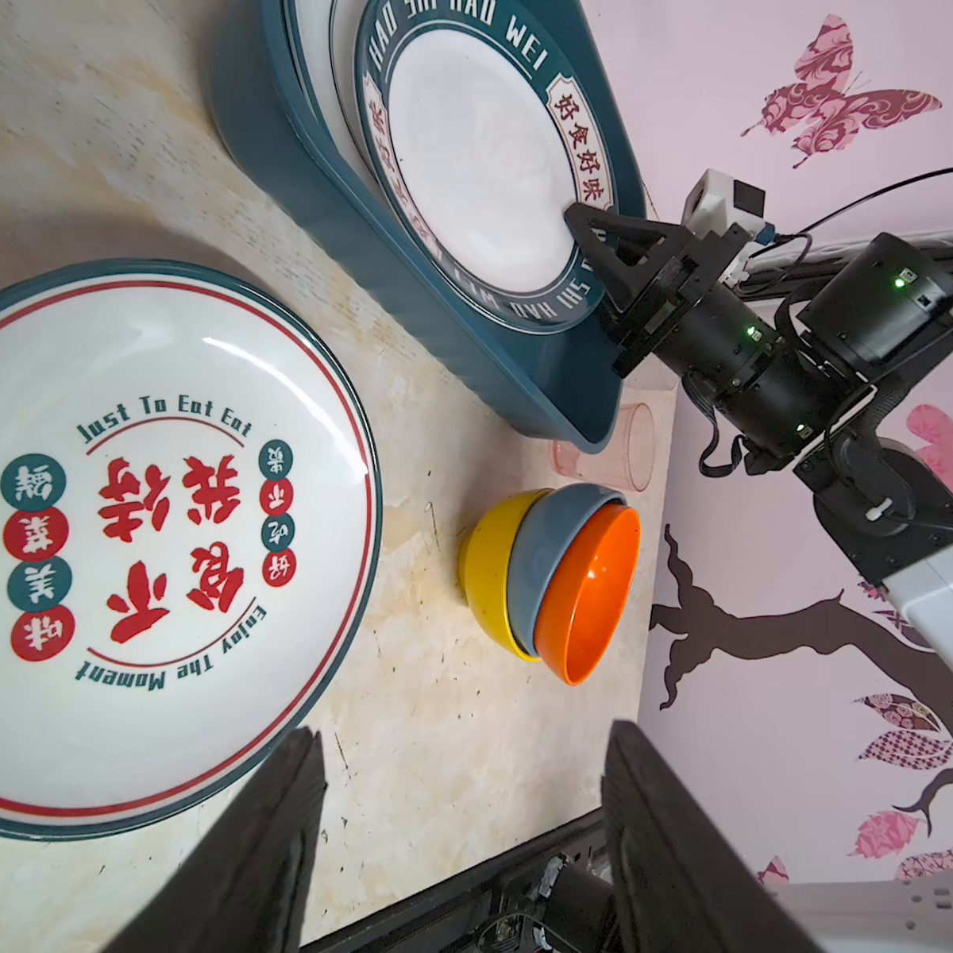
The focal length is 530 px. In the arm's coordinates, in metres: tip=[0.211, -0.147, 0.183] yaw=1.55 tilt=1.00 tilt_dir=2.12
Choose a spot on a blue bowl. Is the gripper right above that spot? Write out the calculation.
Blue bowl: pixel (557, 518)
Where the gripper would land: (82, 603)
Gap right in the image ≈ 0.222 m
Gap up in the image ≈ 0.016 m
Image right, in the arm's axes = (cos(yaw), sin(yaw)) = (cos(1.55), sin(1.55)) = (0.021, 1.000)
Image up, in the arm's axes = (-sin(yaw), cos(yaw)) = (-1.000, 0.021)
Move = gap right × image right + gap up × image up = 0.222 × (0.021, 1.000) + 0.016 × (-1.000, 0.021) = (-0.011, 0.222) m
Target = tip + move = (0.211, -0.147) + (-0.011, 0.222) = (0.200, 0.075) m
Length of the move = √((-0.011)² + 0.222²) = 0.222 m
Lined up (within 0.02 m)? 0.222 ≥ 0.02, so no
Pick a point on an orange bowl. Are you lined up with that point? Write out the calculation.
Orange bowl: pixel (557, 640)
Where the gripper would land: (82, 603)
Gap right in the image ≈ 0.208 m
Gap up in the image ≈ -0.049 m
Image right, in the arm's axes = (cos(yaw), sin(yaw)) = (cos(1.55), sin(1.55)) = (0.021, 1.000)
Image up, in the arm's axes = (-sin(yaw), cos(yaw)) = (-1.000, 0.021)
Move = gap right × image right + gap up × image up = 0.208 × (0.021, 1.000) + (-0.049) × (-1.000, 0.021) = (0.053, 0.207) m
Target = tip + move = (0.211, -0.147) + (0.053, 0.207) = (0.264, 0.060) m
Length of the move = √(0.053² + 0.207²) = 0.214 m
Lined up (within 0.02 m)? 0.214 ≥ 0.02, so no
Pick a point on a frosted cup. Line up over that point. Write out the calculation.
Frosted cup: pixel (626, 454)
Where the gripper would land: (82, 603)
Gap right in the image ≈ 0.364 m
Gap up in the image ≈ 0.053 m
Image right, in the arm's axes = (cos(yaw), sin(yaw)) = (cos(1.55), sin(1.55)) = (0.021, 1.000)
Image up, in the arm's axes = (-sin(yaw), cos(yaw)) = (-1.000, 0.021)
Move = gap right × image right + gap up × image up = 0.364 × (0.021, 1.000) + 0.053 × (-1.000, 0.021) = (-0.045, 0.365) m
Target = tip + move = (0.211, -0.147) + (-0.045, 0.365) = (0.166, 0.218) m
Length of the move = √((-0.045)² + 0.365²) = 0.368 m
Lined up before the move (within 0.02 m)? 0.368 ≥ 0.02, so no
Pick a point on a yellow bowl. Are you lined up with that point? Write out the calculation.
Yellow bowl: pixel (488, 544)
Where the gripper would land: (82, 603)
Gap right in the image ≈ 0.218 m
Gap up in the image ≈ -0.002 m
Image right, in the arm's axes = (cos(yaw), sin(yaw)) = (cos(1.55), sin(1.55)) = (0.021, 1.000)
Image up, in the arm's axes = (-sin(yaw), cos(yaw)) = (-1.000, 0.021)
Move = gap right × image right + gap up × image up = 0.218 × (0.021, 1.000) + (-0.002) × (-1.000, 0.021) = (0.007, 0.218) m
Target = tip + move = (0.211, -0.147) + (0.007, 0.218) = (0.218, 0.071) m
Length of the move = √(0.007² + 0.218²) = 0.218 m
Lined up (within 0.02 m)? 0.218 ≥ 0.02, so no
